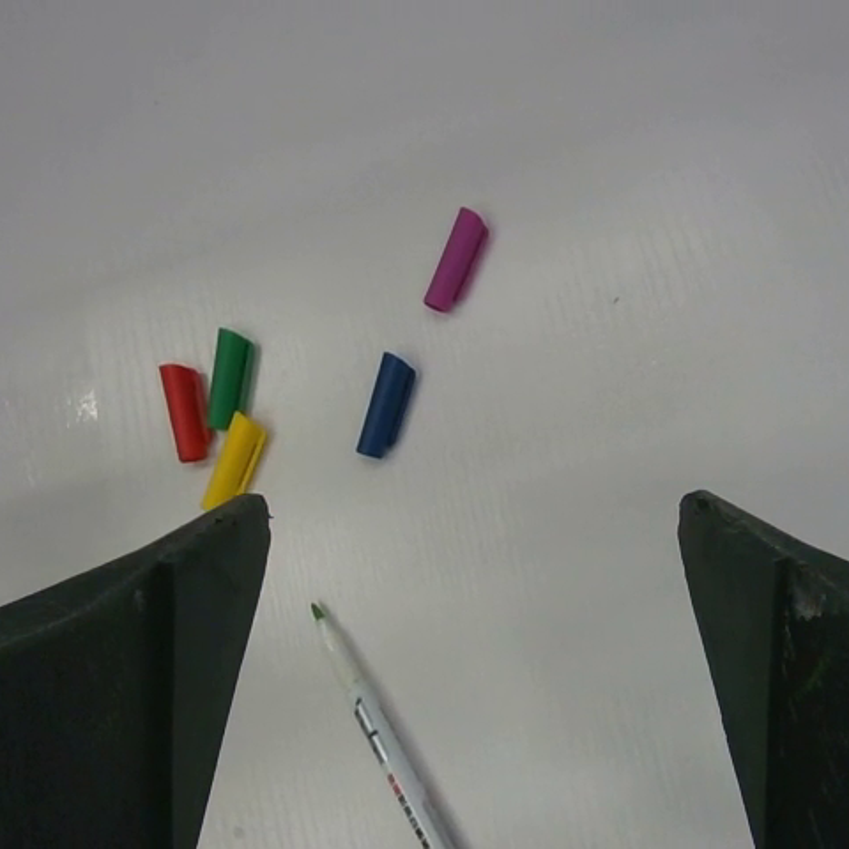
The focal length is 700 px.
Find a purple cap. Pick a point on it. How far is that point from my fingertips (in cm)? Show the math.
Where the fingertips would meet: pixel (471, 508), depth ≈ 15.0 cm
Purple cap: pixel (467, 237), depth ≈ 27.8 cm
Forward = object depth - fingertip depth = 27.8 - 15.0 = 12.8 cm
Right of the fingertips ≈ -0.2 cm
Down from the fingertips ≈ -9.4 cm
Total distance = √(forward² + right² + down²) = √(12.8² + (-0.2)² + (-9.4)²) = 15.9 cm
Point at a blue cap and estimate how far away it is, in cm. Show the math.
Pixel: (397, 375)
Opposite edges: (373, 457), (401, 359)
Span in pixels = √((401 - 373)² + (457 - 359)²) = 102 px
True span ≈ 4.0 cm
Depth = focal length × true span / span in pixels = 700 × 4.0 / 102 = 27.5 cm
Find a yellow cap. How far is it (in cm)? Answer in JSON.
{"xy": [246, 437], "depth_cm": 28.2}
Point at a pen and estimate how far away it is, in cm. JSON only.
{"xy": [404, 779], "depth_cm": 25.7}
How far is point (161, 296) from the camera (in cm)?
30.2
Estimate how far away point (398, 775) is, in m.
0.257
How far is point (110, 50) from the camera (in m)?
0.322
